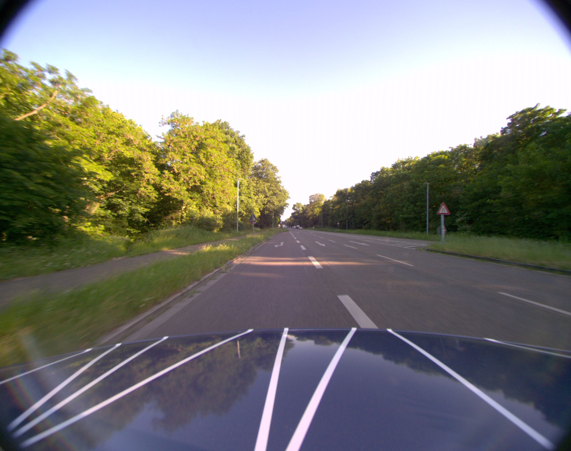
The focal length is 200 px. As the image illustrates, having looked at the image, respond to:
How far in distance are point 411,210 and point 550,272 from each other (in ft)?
102

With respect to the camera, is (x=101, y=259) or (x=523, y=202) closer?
(x=101, y=259)

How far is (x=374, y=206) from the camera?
54.9m

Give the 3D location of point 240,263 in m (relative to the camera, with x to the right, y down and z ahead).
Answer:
(-2.23, 1.71, 9.66)

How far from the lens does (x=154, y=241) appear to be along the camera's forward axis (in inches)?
586

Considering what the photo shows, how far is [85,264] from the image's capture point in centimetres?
742

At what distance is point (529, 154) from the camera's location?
19.3 meters

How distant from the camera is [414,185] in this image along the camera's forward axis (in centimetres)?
3540

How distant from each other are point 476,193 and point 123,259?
3514cm

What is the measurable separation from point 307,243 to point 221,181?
1587 centimetres

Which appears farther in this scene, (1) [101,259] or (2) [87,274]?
(1) [101,259]

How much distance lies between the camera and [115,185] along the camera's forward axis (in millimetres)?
21981

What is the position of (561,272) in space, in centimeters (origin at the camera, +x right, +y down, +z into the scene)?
(839, 136, 613)

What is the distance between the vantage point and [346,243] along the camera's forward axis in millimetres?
19219

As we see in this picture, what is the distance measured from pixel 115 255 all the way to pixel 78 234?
6.45 ft

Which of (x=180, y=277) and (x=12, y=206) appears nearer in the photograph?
(x=180, y=277)

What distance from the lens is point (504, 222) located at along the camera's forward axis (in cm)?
2202

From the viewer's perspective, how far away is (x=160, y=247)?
12.3m

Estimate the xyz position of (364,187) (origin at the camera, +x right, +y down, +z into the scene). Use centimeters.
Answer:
(2419, -1265, 6246)

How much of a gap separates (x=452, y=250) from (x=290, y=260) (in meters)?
8.80

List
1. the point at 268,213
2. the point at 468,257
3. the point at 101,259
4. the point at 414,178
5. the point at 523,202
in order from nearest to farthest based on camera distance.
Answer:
the point at 101,259 → the point at 468,257 → the point at 523,202 → the point at 414,178 → the point at 268,213

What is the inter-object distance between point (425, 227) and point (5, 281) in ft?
138

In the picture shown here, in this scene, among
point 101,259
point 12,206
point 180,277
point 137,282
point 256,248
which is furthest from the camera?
point 256,248
